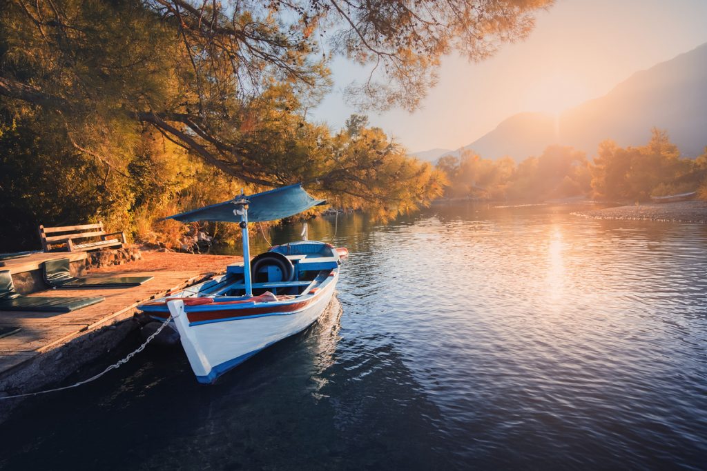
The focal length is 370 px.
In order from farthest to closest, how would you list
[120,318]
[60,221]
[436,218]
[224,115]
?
[436,218] > [60,221] > [224,115] > [120,318]

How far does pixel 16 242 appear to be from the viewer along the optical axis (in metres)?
17.3

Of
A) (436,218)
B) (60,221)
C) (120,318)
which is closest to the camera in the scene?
(120,318)

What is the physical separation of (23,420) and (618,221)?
40810 millimetres

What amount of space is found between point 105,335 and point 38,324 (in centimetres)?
128

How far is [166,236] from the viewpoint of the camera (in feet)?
80.6

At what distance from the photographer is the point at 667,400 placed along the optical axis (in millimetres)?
6168

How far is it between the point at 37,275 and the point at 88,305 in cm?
302

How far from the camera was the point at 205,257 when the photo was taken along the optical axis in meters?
19.5

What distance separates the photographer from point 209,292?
32.4 feet

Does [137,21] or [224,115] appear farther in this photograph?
[224,115]

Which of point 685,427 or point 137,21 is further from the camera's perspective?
point 137,21

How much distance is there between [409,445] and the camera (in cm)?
536

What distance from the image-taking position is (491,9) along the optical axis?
8.61 m

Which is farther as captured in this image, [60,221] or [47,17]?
[60,221]

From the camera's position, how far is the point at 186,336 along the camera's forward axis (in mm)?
6699

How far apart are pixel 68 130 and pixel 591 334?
13.5m

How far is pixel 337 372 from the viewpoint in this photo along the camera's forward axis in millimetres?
7844

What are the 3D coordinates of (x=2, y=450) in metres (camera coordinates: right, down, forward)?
(-5.03, 3.09, 5.37)

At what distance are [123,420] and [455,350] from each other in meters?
6.61

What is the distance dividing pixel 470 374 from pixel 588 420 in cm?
212

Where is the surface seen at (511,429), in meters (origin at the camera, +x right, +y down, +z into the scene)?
(2.37, 2.91, 5.60)

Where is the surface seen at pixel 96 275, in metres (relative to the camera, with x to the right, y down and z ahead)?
(-9.01, 1.40, 13.12)
